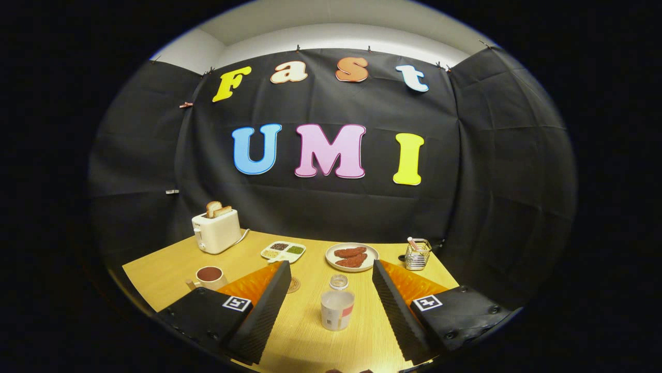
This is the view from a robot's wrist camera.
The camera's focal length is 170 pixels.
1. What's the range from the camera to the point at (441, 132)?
~75.9 cm
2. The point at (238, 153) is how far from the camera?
~82.6 cm
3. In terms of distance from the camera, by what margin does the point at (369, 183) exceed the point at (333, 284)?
~57.7 cm
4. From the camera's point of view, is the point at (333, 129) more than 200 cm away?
No
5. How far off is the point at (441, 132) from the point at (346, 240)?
~86.5 cm
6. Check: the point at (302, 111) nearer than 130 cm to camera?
Yes
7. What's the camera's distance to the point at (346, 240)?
~84.6 cm
